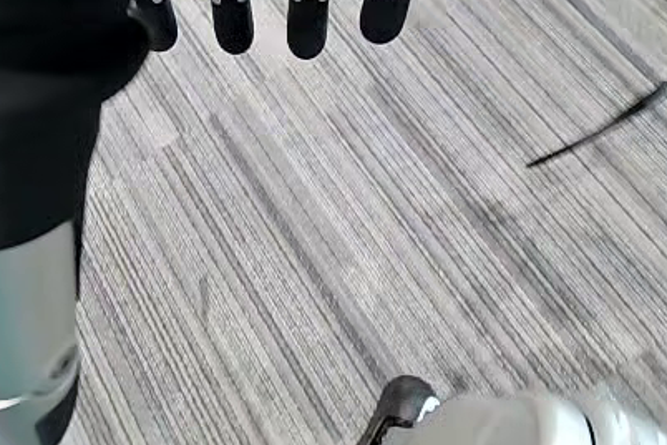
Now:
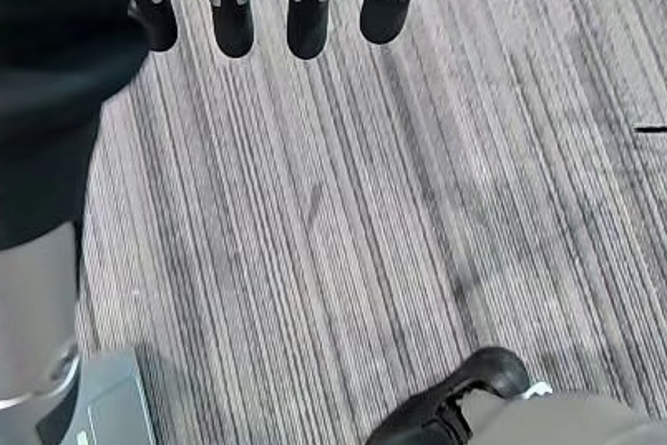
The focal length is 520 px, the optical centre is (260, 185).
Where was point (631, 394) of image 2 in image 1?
[531, 382]
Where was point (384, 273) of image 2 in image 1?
[285, 342]
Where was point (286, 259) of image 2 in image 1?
[192, 362]
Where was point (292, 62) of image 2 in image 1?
[149, 179]
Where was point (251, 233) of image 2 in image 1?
[152, 346]
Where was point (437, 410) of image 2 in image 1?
out of view
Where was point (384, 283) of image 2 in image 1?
[287, 352]
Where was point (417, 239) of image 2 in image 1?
[304, 300]
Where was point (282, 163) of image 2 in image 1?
[165, 267]
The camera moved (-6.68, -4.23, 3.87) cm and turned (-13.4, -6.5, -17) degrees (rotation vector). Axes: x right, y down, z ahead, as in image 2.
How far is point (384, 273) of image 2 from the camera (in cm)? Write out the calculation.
Match in image 1: (285, 342)
Lens distortion: small
Corrected for the turn = (285, 342) rotated by (13.4, 6.5, 17) degrees = (314, 227)
Parallax in x = 314 − 384 = -70 px
Pixels from centre = 314 − 260 = 54 px
Depth = (focal length × move right − pixels from centre × move ahead) / parallax = (520 × (-6.68) − 54 × 3.87) / (-70) = (-3473.6 − 208.98) / (-70) = -3682.58 / (-70) = 52.6 cm
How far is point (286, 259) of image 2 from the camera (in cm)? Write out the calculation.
Match in image 1: (192, 362)
Lens distortion: small
Corrected for the turn = (192, 362) rotated by (13.4, 6.5, 17) degrees = (224, 217)
Parallax in x = 224 − 286 = -62 px
Pixels from centre = 224 − 260 = -36 px
Depth = (focal length × move right − pixels from centre × move ahead) / parallax = (520 × (-6.68) − (-36) × 3.87) / (-62) = (-3473.6 − (-139.32)) / (-62) = -3334.28 / (-62) = 53.8 cm
